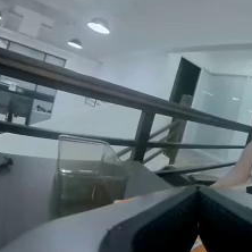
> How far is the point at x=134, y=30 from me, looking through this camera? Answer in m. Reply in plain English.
The depth of the point at x=134, y=30 is 3.77 m.
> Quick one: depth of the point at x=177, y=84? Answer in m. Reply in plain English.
The camera is separated from the point at x=177, y=84 by 3.65 m.
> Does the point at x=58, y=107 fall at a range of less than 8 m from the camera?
yes
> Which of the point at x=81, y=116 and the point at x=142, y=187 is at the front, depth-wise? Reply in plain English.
Comparing the point at x=81, y=116 with the point at x=142, y=187, the nearer to the camera is the point at x=142, y=187.
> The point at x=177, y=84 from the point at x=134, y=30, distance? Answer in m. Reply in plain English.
As the crow flies, the point at x=177, y=84 to the point at x=134, y=30 is 1.67 m.
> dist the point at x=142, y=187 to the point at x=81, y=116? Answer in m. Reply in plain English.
The straight-line distance between the point at x=142, y=187 and the point at x=81, y=116 is 1.78 m.
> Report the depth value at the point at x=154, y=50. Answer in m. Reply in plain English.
The z-distance from the camera to the point at x=154, y=50 is 3.12 m.
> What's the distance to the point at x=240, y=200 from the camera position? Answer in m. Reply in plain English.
The distance from the camera to the point at x=240, y=200 comes out to 0.07 m.
